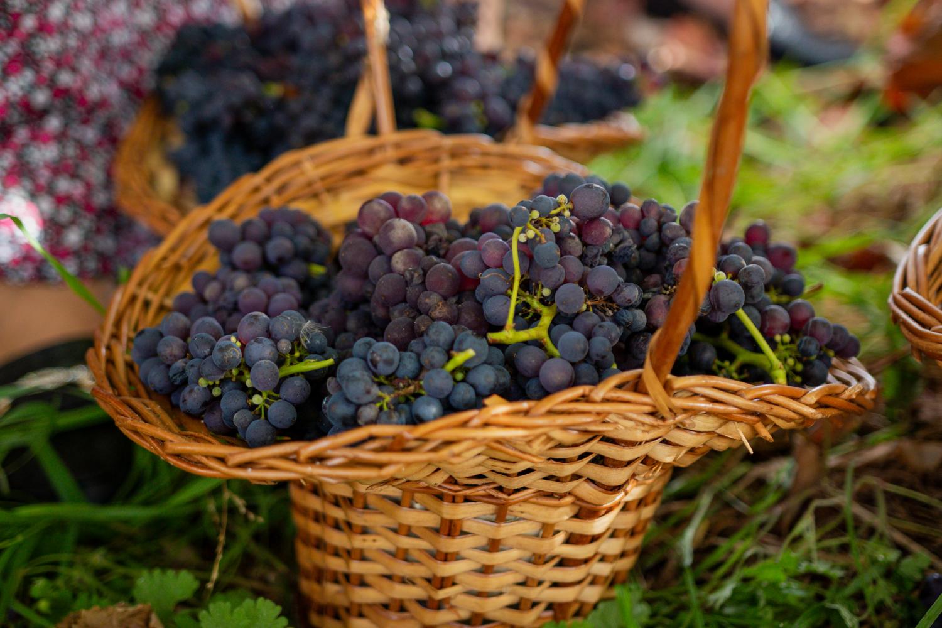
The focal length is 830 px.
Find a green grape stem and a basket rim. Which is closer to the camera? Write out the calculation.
Green grape stem: pixel (515, 279), depth ~ 41.3 cm
Basket rim: pixel (461, 428), depth ~ 37.2 cm
Depths: 37.2 < 41.3
Closer: basket rim
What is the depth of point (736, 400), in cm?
39.5
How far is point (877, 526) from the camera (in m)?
0.585
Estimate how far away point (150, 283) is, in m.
0.559
